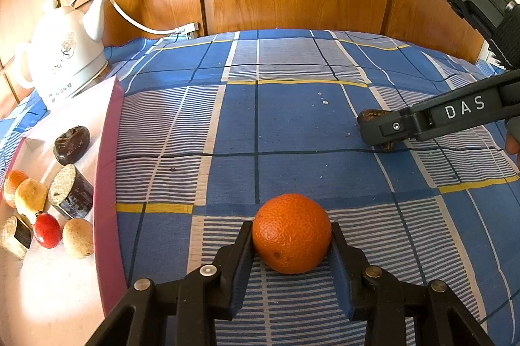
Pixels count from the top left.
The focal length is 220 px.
> Estimate the camera's range to the orange at 292,229.
9.5 centimeters
> Estimate the camera's range to the blue checked cloth at 235,120.
18.9 centimeters
> check: width of the orange at 292,229 < 8 centimeters? True or false?
True
